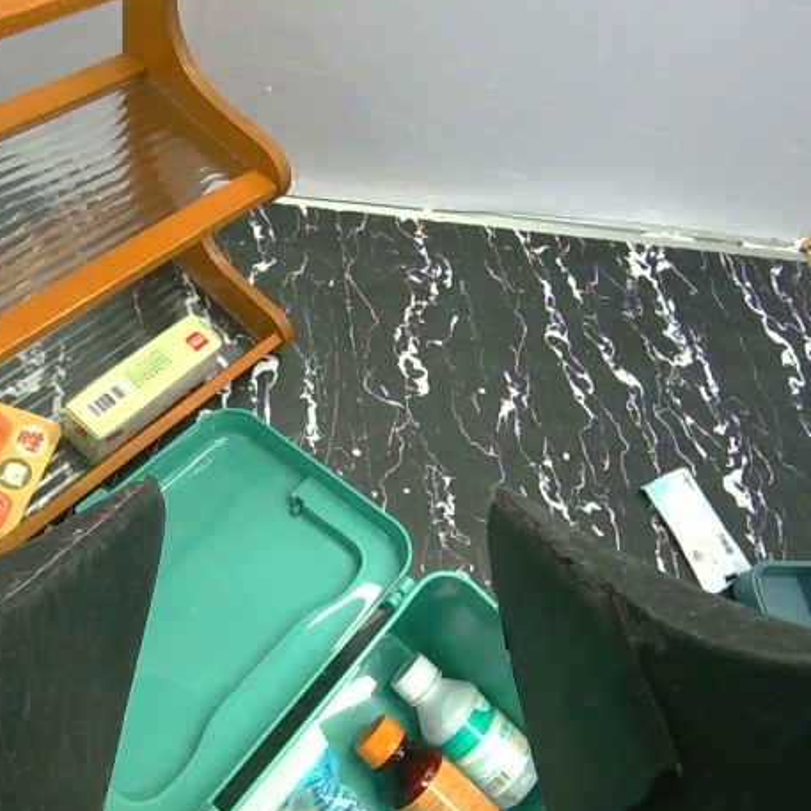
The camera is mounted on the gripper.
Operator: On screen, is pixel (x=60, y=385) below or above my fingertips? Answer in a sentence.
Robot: Pixel (x=60, y=385) appears above the fingertips in the picture.
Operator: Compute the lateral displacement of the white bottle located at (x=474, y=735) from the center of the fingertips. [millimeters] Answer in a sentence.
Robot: Compared with the fingertips, the white bottle located at (x=474, y=735) sits off to the side by 90 millimeters right.
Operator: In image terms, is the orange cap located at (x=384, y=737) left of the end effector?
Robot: no
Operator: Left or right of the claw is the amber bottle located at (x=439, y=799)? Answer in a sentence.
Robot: To reach the amber bottle located at (x=439, y=799), the hand has to go right.
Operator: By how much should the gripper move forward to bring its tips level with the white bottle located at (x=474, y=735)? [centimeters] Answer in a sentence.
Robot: The along-axis distance from the fingertips to the white bottle located at (x=474, y=735) works out to 4.0 centimeters.
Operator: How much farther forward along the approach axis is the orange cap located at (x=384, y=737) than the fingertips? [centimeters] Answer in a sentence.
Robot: The orange cap located at (x=384, y=737) lies ahead of the gripper tips, along the gripper axis, by 3.7 centimeters.
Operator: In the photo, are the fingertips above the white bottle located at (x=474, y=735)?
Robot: Yes.
